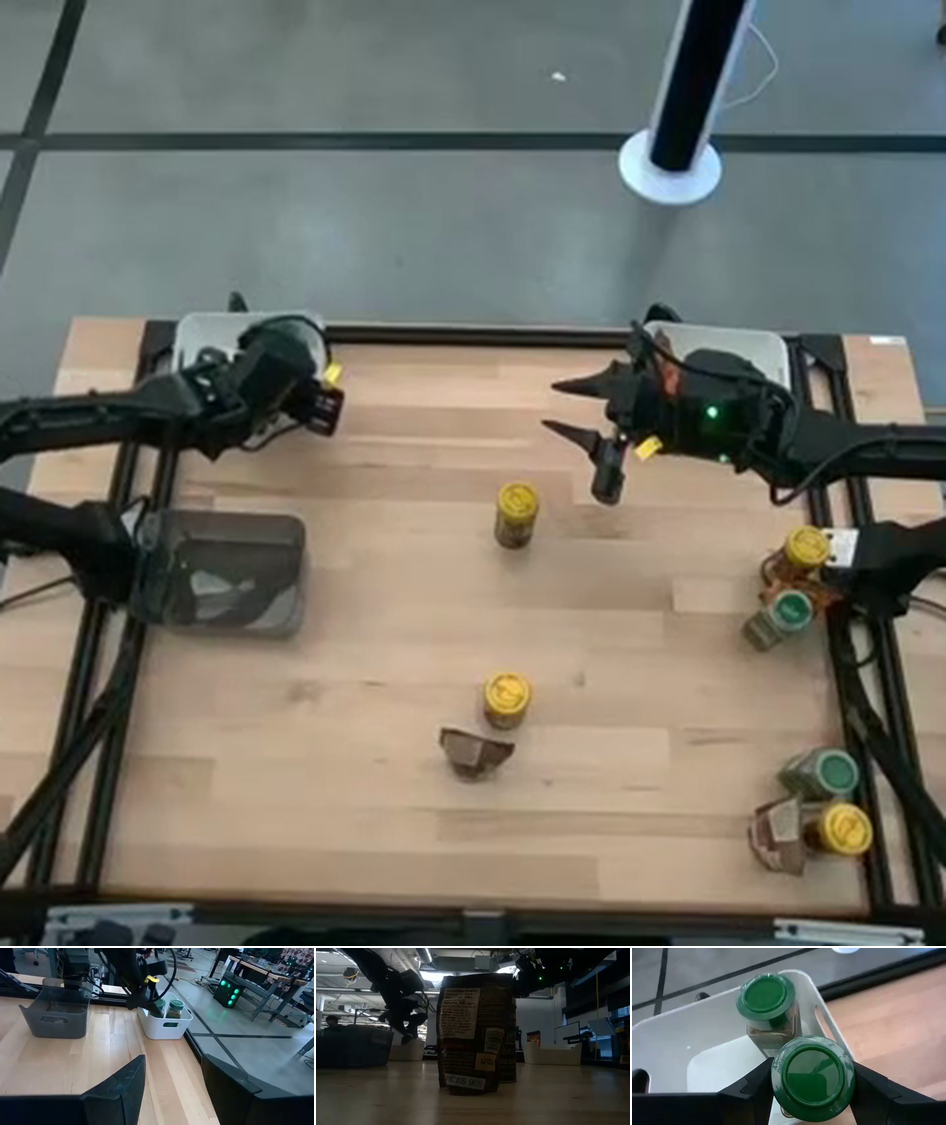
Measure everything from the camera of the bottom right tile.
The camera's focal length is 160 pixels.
How much do the fingers need to go left or right to get in line with the white tray seen at (706, 1036)? 12.1 cm to the left
How far do the fingertips need to slide left or right to match up with the green-lidded jar seen at (812, 1077)? 0.2 cm to the right
Tell me the distance from the viewpoint to the green-lidded jar seen at (812, 1077). ~8.2 cm
Along the approach axis only, how far from the fingertips to the white tray seen at (706, 1036)? ~9.9 cm
